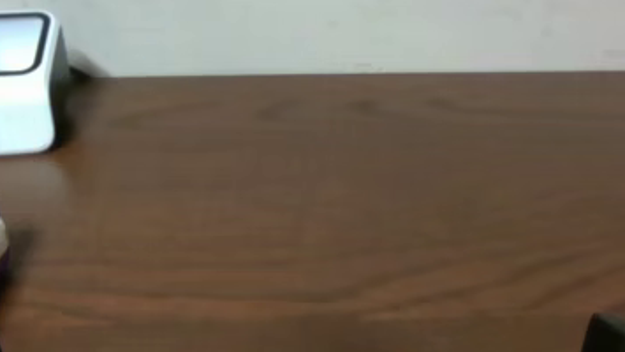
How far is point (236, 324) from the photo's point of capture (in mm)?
314

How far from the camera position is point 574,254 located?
14.54 inches

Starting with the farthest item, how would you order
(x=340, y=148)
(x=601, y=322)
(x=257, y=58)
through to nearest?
(x=257, y=58), (x=340, y=148), (x=601, y=322)

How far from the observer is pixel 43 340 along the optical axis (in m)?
0.302

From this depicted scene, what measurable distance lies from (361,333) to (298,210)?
11.7 centimetres

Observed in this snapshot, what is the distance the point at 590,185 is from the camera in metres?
0.438

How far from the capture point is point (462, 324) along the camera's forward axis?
0.318 meters

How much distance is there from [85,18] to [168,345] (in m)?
0.398

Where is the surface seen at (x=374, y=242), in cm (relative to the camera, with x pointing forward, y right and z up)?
(37.7, 4.0, -4.3)

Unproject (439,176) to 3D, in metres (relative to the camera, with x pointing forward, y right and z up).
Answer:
(0.443, 0.096, 0.000)

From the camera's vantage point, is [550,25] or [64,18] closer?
[64,18]

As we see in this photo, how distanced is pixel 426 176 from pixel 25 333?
29.3 centimetres

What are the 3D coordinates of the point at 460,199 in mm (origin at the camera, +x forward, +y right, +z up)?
(419, 106, -17)

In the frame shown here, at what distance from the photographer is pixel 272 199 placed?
415 mm

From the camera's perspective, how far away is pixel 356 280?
0.346 m

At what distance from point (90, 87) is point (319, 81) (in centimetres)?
23.6

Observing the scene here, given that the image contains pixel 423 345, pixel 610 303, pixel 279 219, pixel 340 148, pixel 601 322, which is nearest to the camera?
pixel 601 322

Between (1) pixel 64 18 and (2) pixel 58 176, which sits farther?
(1) pixel 64 18

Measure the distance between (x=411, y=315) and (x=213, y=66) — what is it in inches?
14.87

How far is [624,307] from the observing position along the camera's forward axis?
331 mm

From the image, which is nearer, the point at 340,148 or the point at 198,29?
the point at 340,148

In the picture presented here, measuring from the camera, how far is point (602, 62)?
62.9cm

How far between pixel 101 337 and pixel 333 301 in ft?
0.426
